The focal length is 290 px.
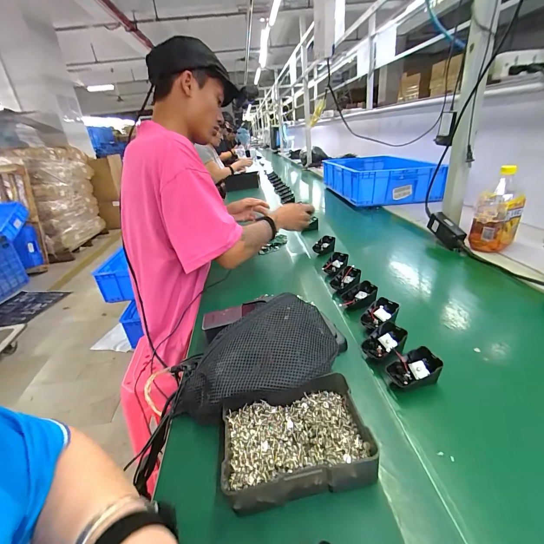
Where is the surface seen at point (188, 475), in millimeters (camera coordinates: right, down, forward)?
(-114, 277, 398)

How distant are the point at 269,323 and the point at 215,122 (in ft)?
2.113

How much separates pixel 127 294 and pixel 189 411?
93.7 centimetres

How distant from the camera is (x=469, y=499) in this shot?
294 mm

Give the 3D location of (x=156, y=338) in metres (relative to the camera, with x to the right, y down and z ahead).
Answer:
(-0.301, 0.174, 0.764)

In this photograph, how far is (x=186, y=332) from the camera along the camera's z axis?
2.444ft

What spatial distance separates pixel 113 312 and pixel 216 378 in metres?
2.068

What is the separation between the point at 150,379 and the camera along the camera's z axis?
0.614 meters

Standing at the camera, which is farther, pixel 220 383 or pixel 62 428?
pixel 220 383

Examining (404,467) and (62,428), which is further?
(404,467)

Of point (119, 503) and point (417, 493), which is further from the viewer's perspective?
point (417, 493)

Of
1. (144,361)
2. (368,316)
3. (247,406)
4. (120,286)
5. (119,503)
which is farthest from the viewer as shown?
(120,286)

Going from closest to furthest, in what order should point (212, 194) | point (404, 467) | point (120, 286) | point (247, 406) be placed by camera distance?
point (404, 467) < point (247, 406) < point (212, 194) < point (120, 286)

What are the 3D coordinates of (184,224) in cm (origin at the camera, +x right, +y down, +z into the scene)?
(-18.7, -10.0, 62.3)

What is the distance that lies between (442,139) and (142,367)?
3.545ft

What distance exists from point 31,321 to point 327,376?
8.039ft

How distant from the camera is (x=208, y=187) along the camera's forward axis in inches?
25.59

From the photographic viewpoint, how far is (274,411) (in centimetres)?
38.2

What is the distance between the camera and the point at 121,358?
1737 millimetres

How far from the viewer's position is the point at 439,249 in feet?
2.672

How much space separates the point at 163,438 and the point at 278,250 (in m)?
0.606

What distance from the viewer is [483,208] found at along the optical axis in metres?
0.708

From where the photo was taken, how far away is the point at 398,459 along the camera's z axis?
32.6 cm
